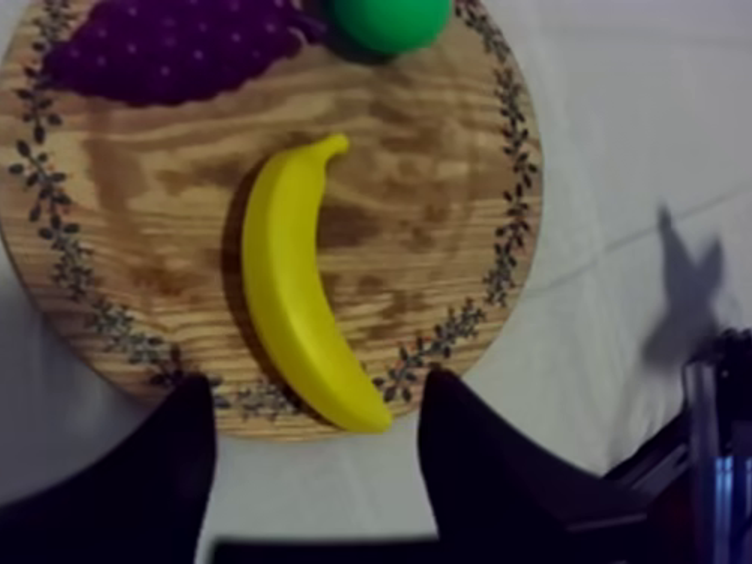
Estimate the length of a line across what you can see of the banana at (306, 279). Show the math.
Real size ~ 13.7 cm
Edge pixels: (286, 150), (328, 418)
Size in the image = sqrt((328 - 286)**2 + (418 - 150)**2) = 271 px
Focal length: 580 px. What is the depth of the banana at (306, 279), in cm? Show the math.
Distance = focal length * real size / size in the image = 580 * 13.7 / 271 = 29.3 cm
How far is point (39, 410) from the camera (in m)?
0.26
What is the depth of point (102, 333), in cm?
26.5
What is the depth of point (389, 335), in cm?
31.9
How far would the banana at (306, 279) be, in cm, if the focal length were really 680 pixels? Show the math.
Distance = focal length * real size / size in the image = 680 * 13.7 / 271 = 34.4 cm
